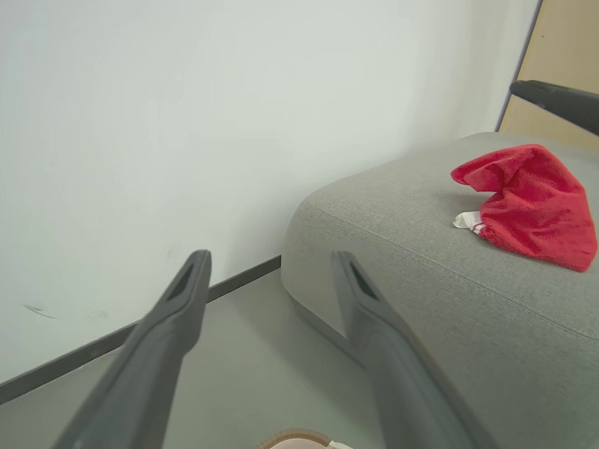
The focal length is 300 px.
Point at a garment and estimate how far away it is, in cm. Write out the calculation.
Pixel: (534, 206)
Edges: (512, 252), (542, 146)
Size in pixels = √((542 - 512)² + (252 - 146)²) = 110 px
True size ≈ 15.5 cm
Distance from the camera = focal length · true size / size in pixels = 300 · 15.5 / 110 = 42.3 cm
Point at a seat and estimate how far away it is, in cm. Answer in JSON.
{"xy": [440, 281], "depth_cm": 44.9}
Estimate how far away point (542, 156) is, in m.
0.416
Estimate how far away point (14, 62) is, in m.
0.427
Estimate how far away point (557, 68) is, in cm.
144.3
